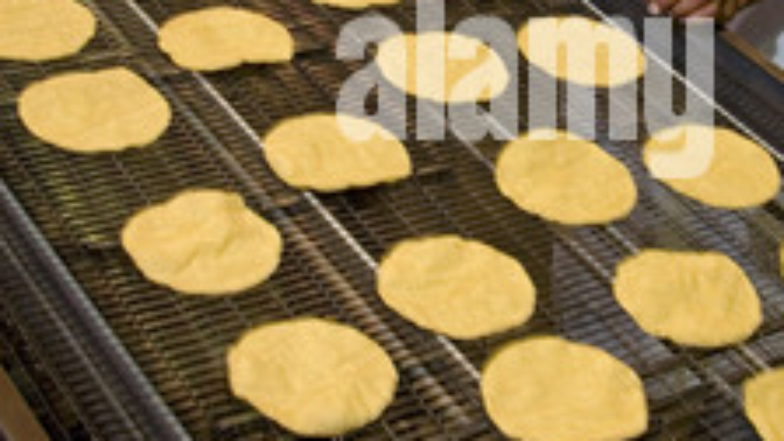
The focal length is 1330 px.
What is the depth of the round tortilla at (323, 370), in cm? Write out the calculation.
Opposite edges: (227, 378), (397, 378)
Real size ≈ 15.5 cm
Size in the image = 397 - 227 = 170 px
Distance from the camera = focal length * real size / size in the image = 1330 * 15.5 / 170 = 121.3 cm
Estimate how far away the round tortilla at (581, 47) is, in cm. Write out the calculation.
Opposite edges: (518, 38), (644, 65)
Real size ≈ 16.9 cm
Size in the image = sqrt((644 - 518)^2 + (65 - 38)^2) = 129 px
Distance from the camera = focal length * real size / size in the image = 1330 * 16.9 / 129 = 174.2 cm
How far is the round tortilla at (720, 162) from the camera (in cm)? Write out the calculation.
Opposite edges: (649, 139), (777, 194)
Real size ≈ 16.7 cm
Size in the image = sqrt((777 - 649)^2 + (194 - 139)^2) = 139 px
Distance from the camera = focal length * real size / size in the image = 1330 * 16.7 / 139 = 159.8 cm
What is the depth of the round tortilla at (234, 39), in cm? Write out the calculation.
Opposite edges: (158, 45), (288, 31)
Real size ≈ 16.2 cm
Size in the image = sqrt((288 - 158)^2 + (45 - 31)^2) = 131 px
Distance from the camera = focal length * real size / size in the image = 1330 * 16.2 / 131 = 164.5 cm
